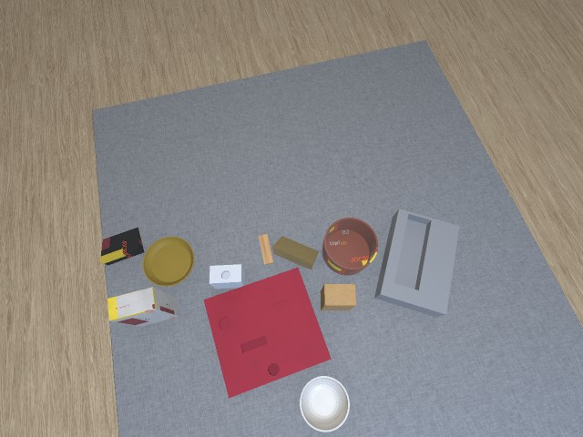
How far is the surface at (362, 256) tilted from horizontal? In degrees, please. around 0 degrees
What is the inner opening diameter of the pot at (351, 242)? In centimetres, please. around 10 centimetres
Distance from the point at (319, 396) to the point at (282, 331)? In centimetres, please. around 14 centimetres
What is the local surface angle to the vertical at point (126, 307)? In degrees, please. around 90 degrees
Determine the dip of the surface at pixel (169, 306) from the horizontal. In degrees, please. around 90 degrees
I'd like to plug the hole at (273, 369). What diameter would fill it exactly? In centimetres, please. around 2 centimetres
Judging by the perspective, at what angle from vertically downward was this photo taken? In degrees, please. around 21 degrees
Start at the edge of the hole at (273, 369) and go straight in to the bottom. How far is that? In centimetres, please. around 2 centimetres
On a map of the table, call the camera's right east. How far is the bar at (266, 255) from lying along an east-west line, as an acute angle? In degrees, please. around 77 degrees
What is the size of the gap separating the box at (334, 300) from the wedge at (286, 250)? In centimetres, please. around 5 centimetres
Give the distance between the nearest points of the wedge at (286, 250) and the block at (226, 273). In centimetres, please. around 7 centimetres
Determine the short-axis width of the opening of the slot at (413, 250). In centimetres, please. around 5 centimetres
